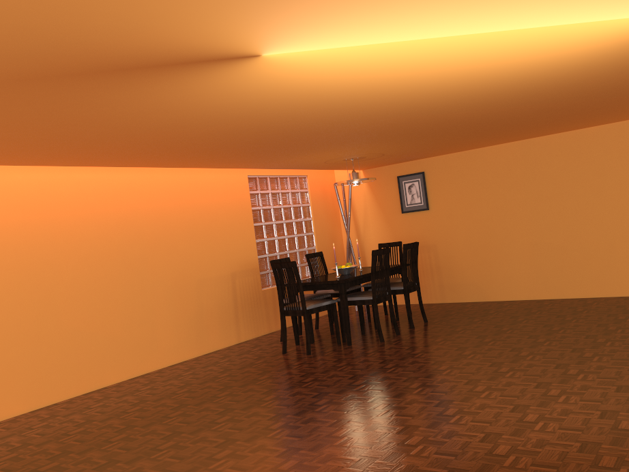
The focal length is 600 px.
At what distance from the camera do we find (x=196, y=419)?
12.0 ft

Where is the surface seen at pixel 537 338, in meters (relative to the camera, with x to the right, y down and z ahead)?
(1.71, 0.78, 4.60)

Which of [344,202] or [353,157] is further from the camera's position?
[344,202]

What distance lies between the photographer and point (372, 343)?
5253mm

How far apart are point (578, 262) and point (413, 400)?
352cm

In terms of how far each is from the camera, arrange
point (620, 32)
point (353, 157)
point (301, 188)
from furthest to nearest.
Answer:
1. point (301, 188)
2. point (353, 157)
3. point (620, 32)

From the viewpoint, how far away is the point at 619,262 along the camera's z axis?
5.94 meters

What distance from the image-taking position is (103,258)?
197 inches

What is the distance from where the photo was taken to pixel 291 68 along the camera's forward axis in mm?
2508

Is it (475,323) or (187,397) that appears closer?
(187,397)

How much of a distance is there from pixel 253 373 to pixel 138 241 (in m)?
1.58

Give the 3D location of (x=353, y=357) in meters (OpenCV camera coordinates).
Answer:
(0.31, 0.96, 4.79)

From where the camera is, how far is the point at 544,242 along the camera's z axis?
6.35 metres

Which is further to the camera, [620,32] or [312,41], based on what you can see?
[620,32]

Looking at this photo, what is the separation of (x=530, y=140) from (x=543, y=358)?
307 centimetres

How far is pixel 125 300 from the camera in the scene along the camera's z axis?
5.14 metres

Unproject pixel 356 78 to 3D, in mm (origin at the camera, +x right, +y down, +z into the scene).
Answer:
(196, -737, 2806)

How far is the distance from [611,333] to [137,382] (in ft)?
12.1

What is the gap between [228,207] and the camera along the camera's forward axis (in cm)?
623

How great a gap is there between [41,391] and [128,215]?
1.56m

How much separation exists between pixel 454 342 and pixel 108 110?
3240 mm

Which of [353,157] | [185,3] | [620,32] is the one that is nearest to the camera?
[185,3]

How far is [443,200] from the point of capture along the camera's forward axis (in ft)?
22.9
